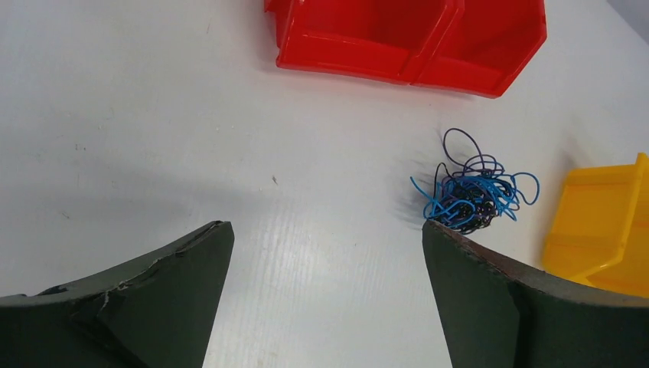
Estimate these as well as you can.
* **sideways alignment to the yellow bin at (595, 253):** 0.291 m to the right.
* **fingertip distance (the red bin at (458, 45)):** 0.299 m.
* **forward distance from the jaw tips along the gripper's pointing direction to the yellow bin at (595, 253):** 0.093 m.
